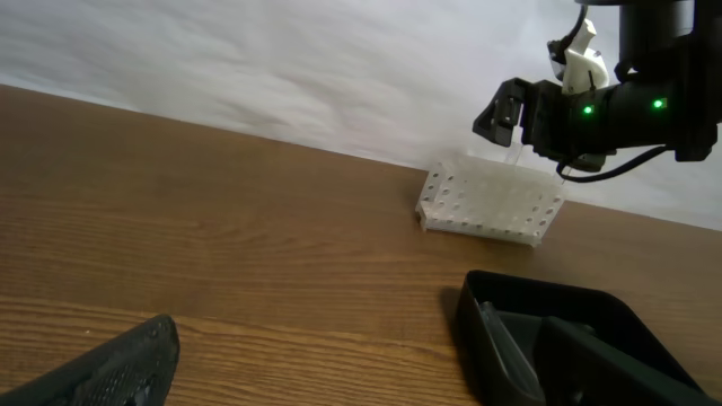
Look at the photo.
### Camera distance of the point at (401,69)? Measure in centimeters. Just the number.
57.0

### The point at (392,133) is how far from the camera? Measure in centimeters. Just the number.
62.7

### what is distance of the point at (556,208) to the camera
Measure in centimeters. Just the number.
49.3

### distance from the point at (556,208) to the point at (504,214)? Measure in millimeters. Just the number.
72

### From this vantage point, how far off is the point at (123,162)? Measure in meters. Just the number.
0.448

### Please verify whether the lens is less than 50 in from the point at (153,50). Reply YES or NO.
YES

